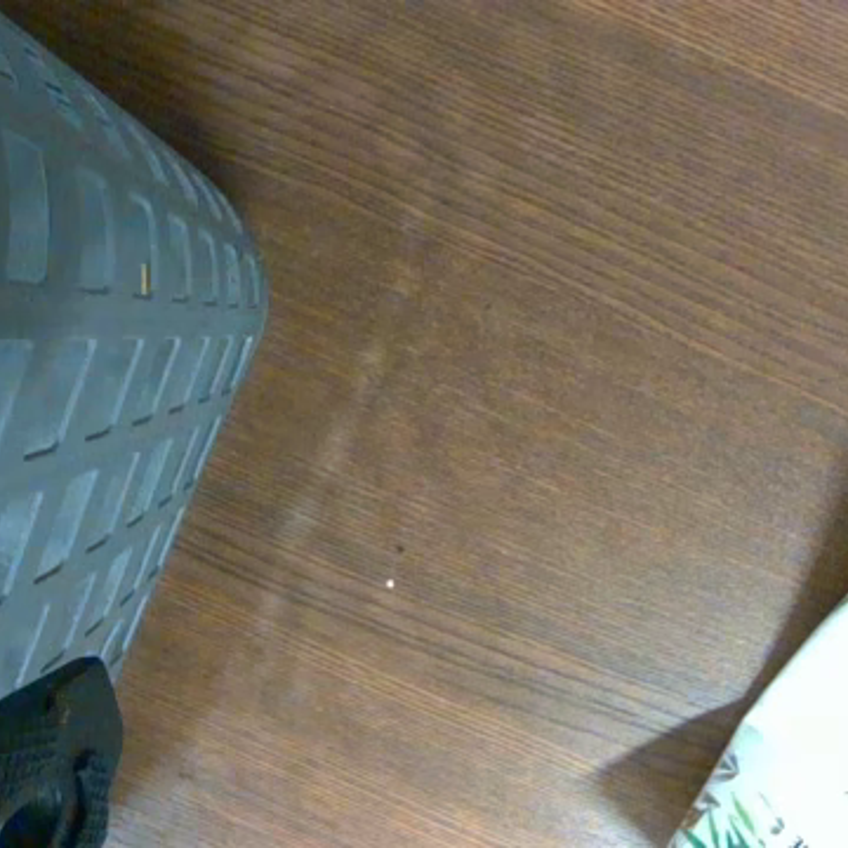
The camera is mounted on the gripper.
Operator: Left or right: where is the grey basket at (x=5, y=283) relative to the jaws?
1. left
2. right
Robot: 1
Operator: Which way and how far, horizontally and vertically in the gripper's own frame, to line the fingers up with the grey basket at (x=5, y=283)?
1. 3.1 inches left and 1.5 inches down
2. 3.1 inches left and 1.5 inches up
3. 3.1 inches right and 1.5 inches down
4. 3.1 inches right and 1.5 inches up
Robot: 2
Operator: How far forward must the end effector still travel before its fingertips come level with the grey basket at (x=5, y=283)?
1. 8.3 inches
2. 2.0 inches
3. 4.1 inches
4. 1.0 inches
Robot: 2
